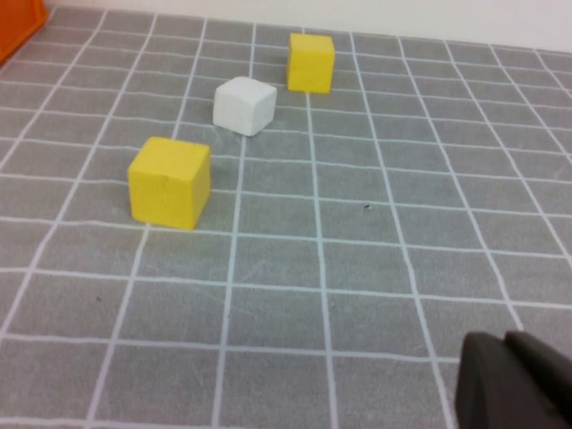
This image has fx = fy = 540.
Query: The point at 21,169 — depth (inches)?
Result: roughly 13.0in
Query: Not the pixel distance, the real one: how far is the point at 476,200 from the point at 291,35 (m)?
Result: roughly 0.209m
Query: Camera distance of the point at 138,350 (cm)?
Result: roughly 23.9cm
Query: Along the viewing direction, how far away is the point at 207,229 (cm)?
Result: roughly 30.5cm
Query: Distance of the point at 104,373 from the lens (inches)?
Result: roughly 9.0in
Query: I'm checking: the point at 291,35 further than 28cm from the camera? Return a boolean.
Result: true
